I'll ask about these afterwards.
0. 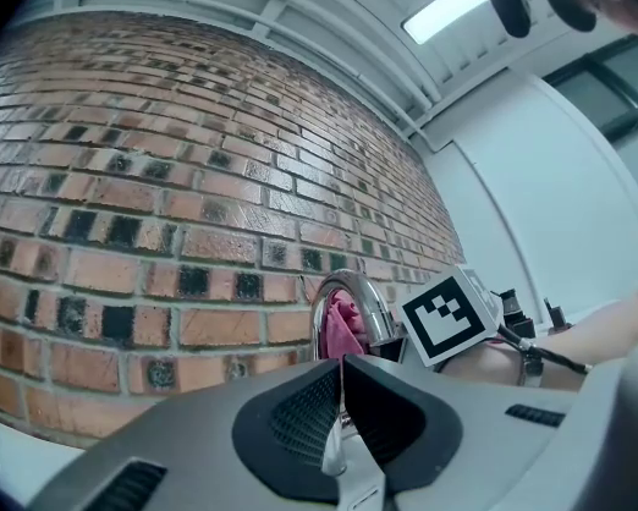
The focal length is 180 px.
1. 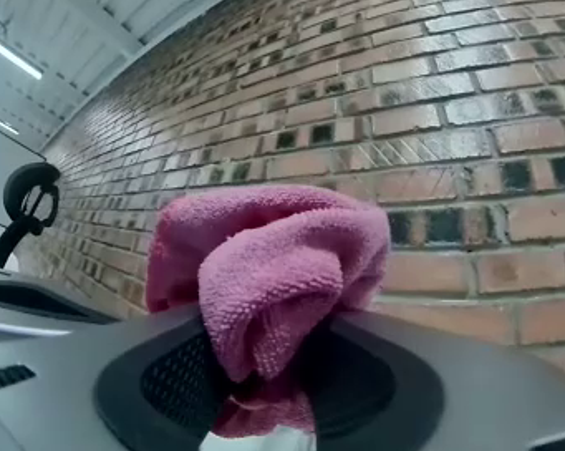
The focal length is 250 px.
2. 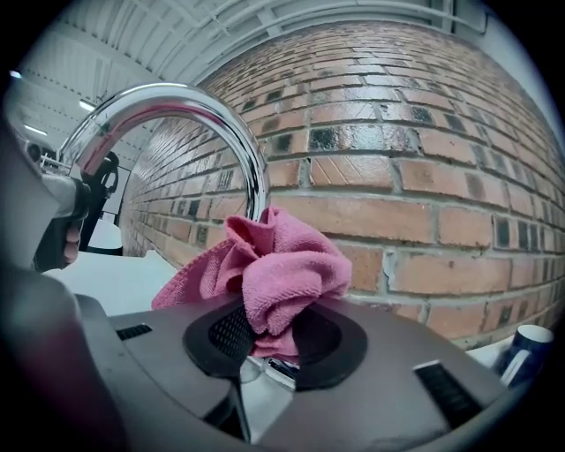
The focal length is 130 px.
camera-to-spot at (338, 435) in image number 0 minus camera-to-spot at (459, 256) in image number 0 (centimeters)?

-92.7

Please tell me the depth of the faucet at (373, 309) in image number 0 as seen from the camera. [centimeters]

13.0

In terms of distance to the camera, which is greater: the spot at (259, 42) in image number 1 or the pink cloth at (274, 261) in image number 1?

spot at (259, 42) in image number 1

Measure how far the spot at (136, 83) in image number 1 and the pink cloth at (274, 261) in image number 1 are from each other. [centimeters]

165.7

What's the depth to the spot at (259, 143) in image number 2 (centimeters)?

24.1

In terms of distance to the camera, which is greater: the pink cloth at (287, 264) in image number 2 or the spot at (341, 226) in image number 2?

spot at (341, 226) in image number 2

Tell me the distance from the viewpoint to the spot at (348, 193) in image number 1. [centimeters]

38.6

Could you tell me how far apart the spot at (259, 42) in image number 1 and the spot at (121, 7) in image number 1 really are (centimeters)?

195.6

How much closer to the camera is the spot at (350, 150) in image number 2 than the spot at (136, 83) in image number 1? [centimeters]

104.1

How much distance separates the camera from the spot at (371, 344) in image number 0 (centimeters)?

12.0

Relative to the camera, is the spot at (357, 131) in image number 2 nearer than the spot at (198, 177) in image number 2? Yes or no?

yes

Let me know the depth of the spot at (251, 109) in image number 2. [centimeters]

28.2

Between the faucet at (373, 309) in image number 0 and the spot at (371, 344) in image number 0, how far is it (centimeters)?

2.5

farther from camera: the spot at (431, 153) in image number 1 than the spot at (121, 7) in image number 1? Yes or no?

no

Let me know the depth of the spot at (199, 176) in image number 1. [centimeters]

58.4

